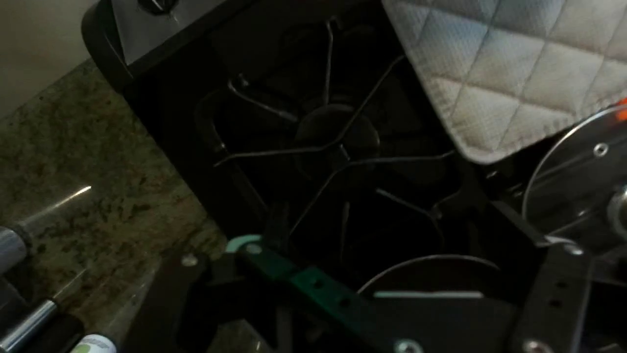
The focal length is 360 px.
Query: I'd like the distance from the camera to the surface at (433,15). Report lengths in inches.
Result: approximately 11.6 inches
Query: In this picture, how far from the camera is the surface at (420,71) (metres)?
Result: approximately 0.309 metres
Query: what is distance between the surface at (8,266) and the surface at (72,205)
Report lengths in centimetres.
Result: approximately 10.8 centimetres
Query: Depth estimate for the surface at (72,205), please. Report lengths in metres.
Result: approximately 0.432 metres
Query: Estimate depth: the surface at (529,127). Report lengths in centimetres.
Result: approximately 31.6 centimetres
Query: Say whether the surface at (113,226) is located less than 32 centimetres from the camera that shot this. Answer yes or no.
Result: no
